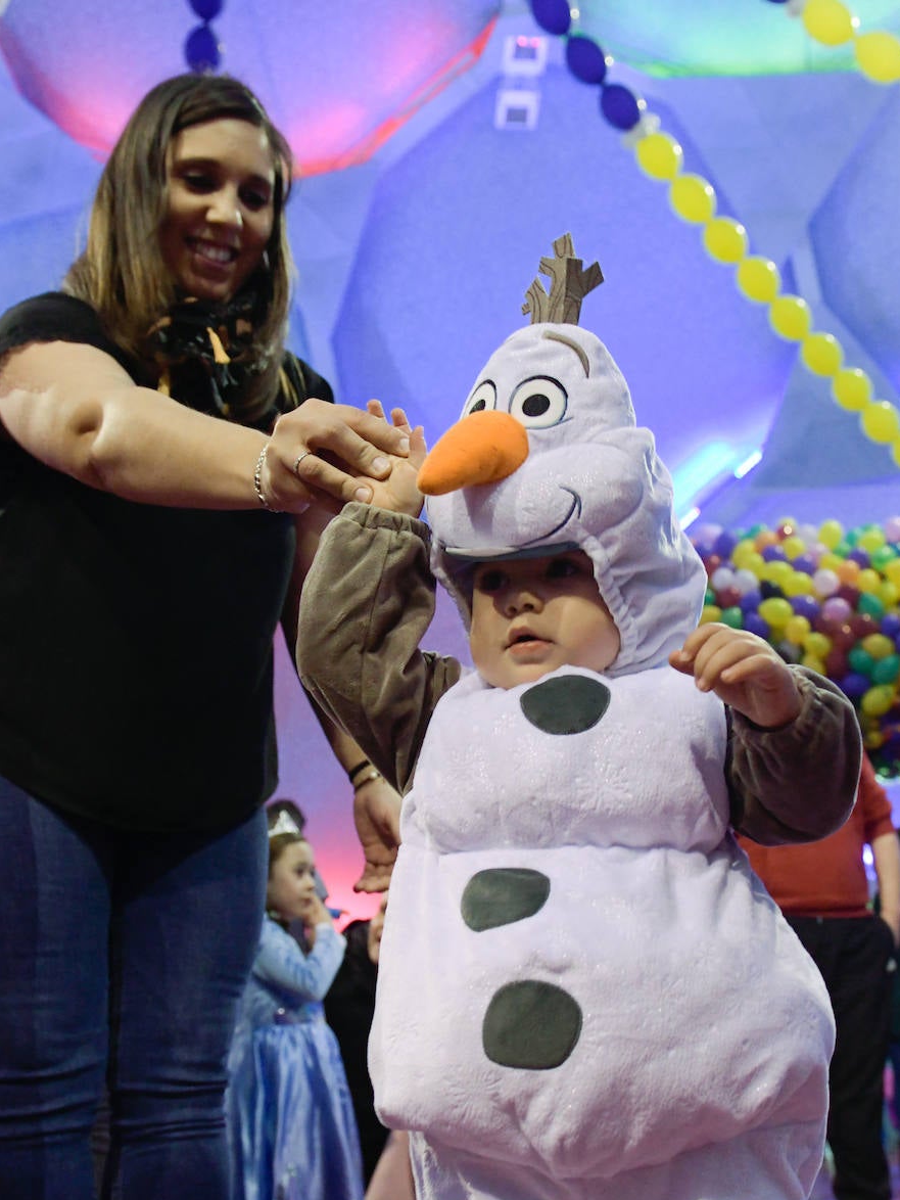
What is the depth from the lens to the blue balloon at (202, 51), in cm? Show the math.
Edges: (202, 23), (202, 73)
Actual size across the line of sight ~ 17.9 cm
Size in pixels = 73 - 23 = 50 px
Focal length ~ 1570 px
Distance = focal length * actual size / size in pixels = 1570 * 17.9 / 50 = 562.1 cm
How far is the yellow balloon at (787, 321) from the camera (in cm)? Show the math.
Edges: (789, 294), (789, 341)
Actual size across the line of sight ~ 16.0 cm
Size in pixels = 341 - 294 = 47 px
Distance = focal length * actual size / size in pixels = 1570 * 16.0 / 47 = 534.5 cm
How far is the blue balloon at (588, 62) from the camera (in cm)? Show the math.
Edges: (585, 36), (585, 84)
Actual size across the line of sight ~ 16.2 cm
Size in pixels = 84 - 36 = 48 px
Distance = focal length * actual size / size in pixels = 1570 * 16.2 / 48 = 529.9 cm
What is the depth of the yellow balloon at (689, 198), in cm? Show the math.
Edges: (692, 173), (693, 223)
Actual size across the line of sight ~ 16.4 cm
Size in pixels = sqrt((693 - 692)**2 + (223 - 173)**2) = 50 px
Distance = focal length * actual size / size in pixels = 1570 * 16.4 / 50 = 515.0 cm
